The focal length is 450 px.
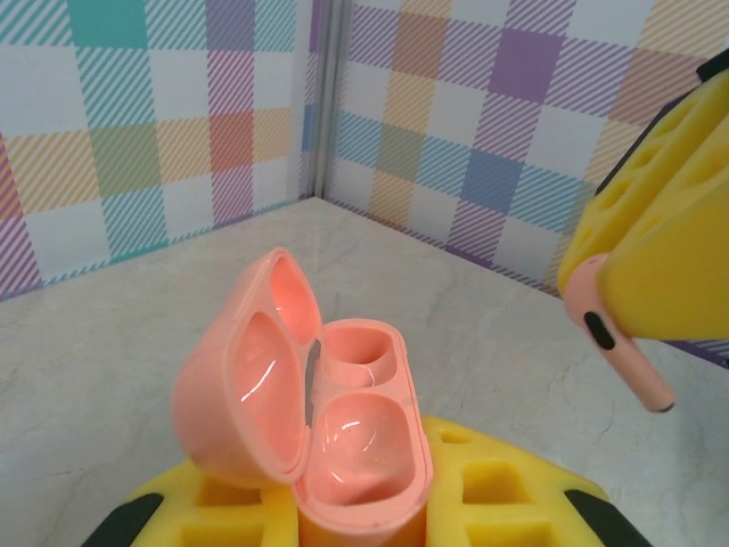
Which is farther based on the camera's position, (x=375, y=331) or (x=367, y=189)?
(x=367, y=189)

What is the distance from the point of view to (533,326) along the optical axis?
59.6cm

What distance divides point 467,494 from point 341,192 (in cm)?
87.4

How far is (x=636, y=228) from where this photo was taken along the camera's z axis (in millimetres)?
84

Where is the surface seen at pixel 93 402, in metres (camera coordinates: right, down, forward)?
(-0.234, 0.113, 0.392)

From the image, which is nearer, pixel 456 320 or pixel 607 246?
pixel 607 246

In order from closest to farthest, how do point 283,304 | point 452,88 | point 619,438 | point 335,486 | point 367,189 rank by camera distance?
point 335,486, point 283,304, point 619,438, point 452,88, point 367,189

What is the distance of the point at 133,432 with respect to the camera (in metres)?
0.372

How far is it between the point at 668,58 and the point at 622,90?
2.21 inches

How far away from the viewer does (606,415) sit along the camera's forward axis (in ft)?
1.537

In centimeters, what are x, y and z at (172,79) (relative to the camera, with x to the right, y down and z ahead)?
(-24.7, -26.1, 59.2)

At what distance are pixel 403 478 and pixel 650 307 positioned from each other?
0.054 meters

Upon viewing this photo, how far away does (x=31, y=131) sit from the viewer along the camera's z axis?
482mm

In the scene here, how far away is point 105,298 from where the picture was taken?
1.710 feet

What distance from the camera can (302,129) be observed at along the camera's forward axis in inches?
33.17

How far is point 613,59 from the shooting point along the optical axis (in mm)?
581

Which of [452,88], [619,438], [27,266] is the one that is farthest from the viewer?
[452,88]

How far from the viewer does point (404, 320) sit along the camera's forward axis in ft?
1.854

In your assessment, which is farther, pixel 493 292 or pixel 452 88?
pixel 452 88

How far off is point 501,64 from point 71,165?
23.60 inches

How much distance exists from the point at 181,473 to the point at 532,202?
718 millimetres

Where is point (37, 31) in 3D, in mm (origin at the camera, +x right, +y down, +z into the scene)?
(-328, -249, 453)

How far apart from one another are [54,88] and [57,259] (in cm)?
20.2
